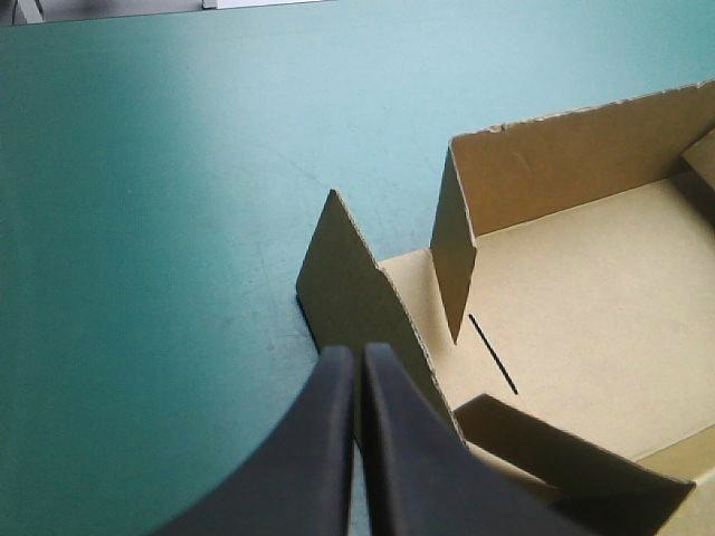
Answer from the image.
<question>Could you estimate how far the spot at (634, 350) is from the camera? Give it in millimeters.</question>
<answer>Around 372 mm.</answer>
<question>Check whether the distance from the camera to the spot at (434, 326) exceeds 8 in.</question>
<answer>Yes.</answer>
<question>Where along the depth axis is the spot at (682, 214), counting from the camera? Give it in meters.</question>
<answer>Around 0.448 m.</answer>
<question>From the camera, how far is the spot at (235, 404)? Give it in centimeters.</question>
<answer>Around 33.8 cm.</answer>
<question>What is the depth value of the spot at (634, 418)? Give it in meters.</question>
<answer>Around 0.343 m.</answer>
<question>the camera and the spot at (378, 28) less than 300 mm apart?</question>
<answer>No.</answer>
